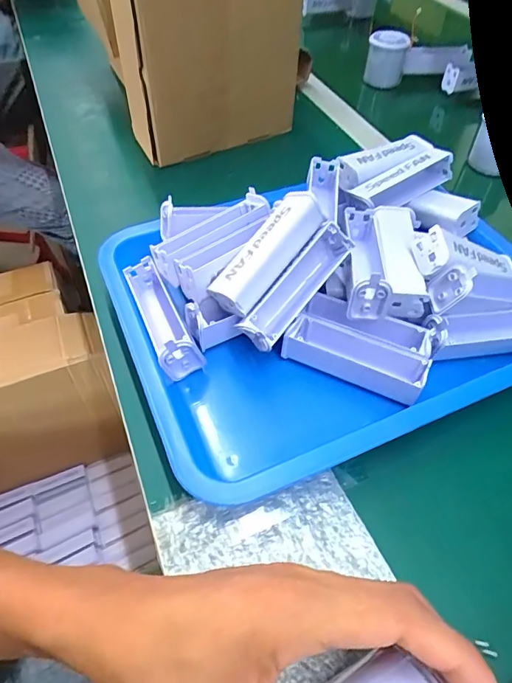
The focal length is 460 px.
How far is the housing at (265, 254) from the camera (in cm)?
33.6
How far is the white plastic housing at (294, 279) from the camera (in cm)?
33.5
